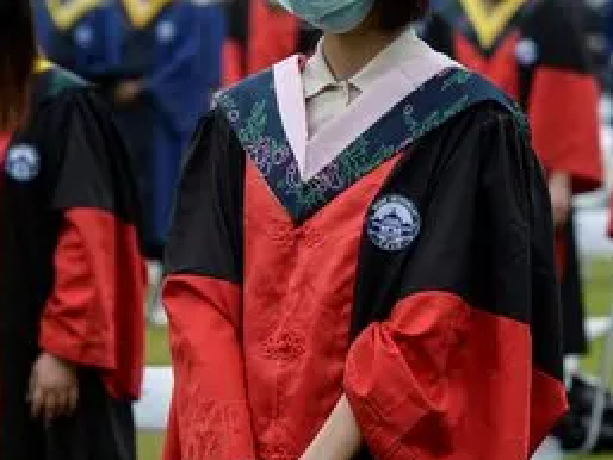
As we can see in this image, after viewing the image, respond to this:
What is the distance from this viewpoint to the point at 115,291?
7.22 meters

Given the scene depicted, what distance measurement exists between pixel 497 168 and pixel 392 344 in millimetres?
325

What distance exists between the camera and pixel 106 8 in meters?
19.3

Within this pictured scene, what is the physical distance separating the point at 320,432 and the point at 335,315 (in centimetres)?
17

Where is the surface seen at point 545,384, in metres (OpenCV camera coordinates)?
(0.36, 0.24, 5.07)

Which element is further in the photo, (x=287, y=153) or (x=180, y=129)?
(x=180, y=129)

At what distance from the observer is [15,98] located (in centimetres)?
718

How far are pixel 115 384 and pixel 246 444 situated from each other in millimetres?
2392

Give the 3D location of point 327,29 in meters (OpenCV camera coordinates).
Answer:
(0.03, -0.30, 4.98)

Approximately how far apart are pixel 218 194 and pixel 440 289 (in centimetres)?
39

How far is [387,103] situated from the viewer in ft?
16.2

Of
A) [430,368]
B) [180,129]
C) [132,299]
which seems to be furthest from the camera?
[180,129]

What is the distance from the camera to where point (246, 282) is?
495cm

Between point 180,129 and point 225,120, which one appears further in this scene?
point 180,129

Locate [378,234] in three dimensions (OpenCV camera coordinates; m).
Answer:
(0.10, 0.01, 4.86)

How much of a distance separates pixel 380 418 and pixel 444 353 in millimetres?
145

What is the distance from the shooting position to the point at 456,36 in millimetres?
11762

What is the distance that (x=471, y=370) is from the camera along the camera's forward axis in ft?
16.2

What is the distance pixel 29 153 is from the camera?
715 centimetres

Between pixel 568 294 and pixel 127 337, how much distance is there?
4.92 meters

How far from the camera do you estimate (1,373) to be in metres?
7.20

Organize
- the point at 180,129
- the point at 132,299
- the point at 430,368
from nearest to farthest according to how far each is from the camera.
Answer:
the point at 430,368
the point at 132,299
the point at 180,129

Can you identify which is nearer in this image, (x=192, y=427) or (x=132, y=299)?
(x=192, y=427)
